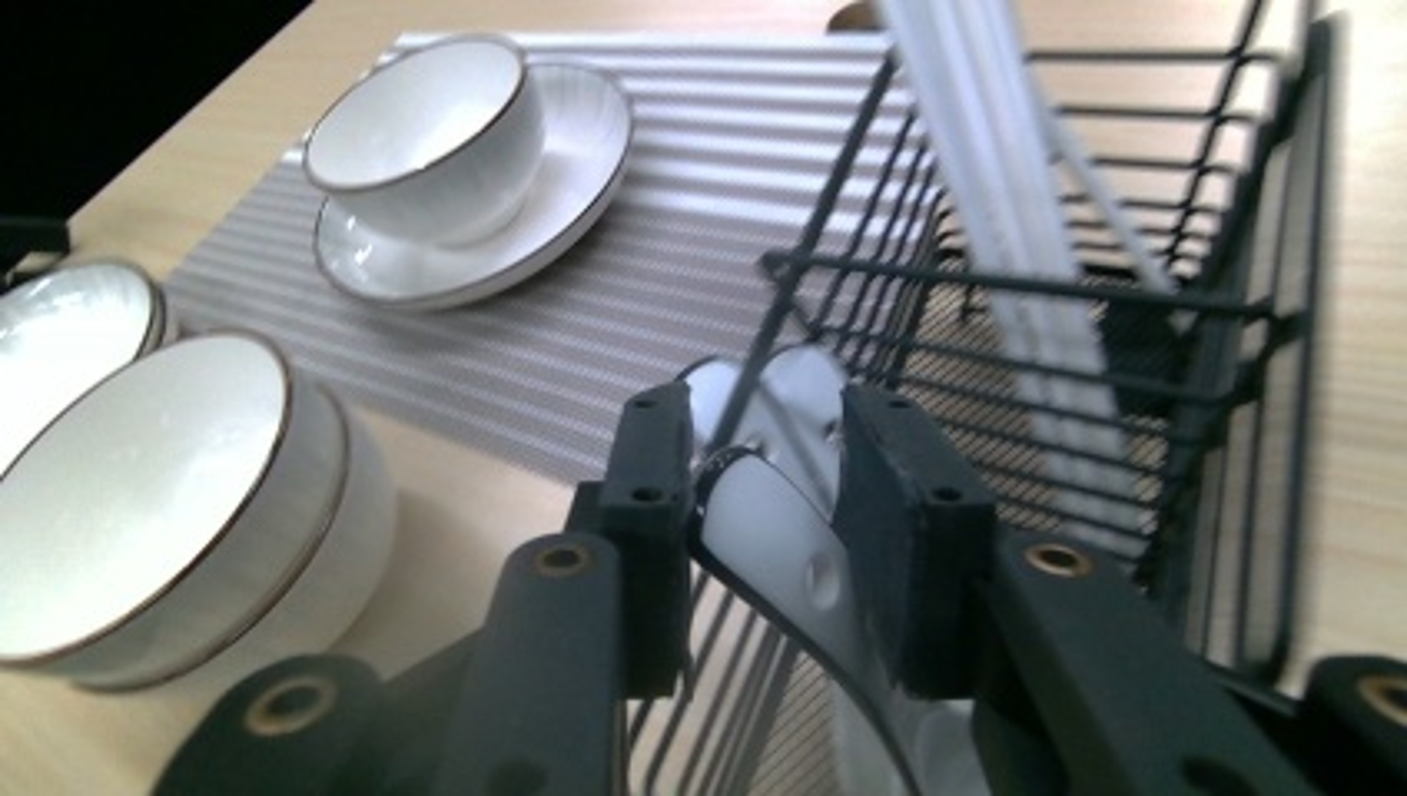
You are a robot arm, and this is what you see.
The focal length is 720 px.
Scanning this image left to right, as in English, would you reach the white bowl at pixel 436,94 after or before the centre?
before
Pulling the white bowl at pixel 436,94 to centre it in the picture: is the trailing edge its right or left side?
left
